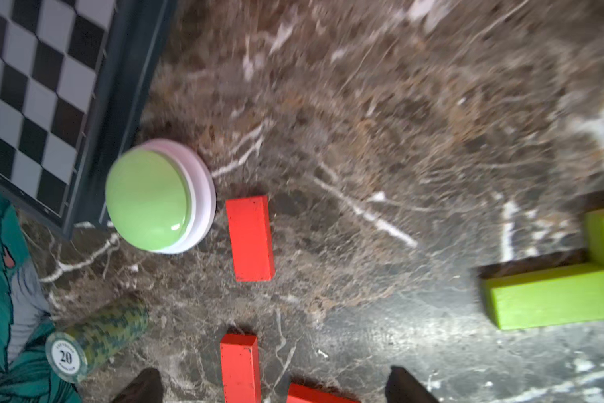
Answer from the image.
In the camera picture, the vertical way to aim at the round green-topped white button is up.
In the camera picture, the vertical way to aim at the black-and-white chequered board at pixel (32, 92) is up.
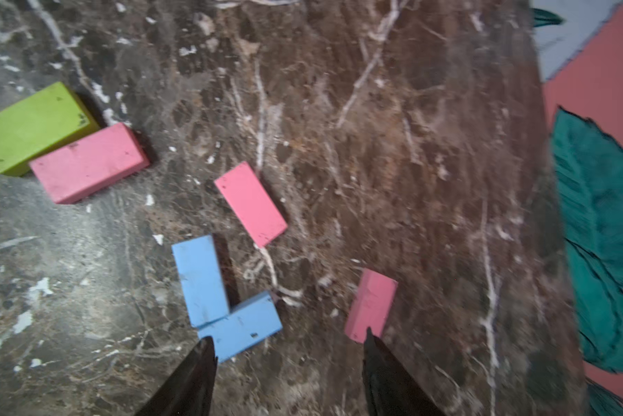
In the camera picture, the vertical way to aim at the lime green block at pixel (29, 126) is up.
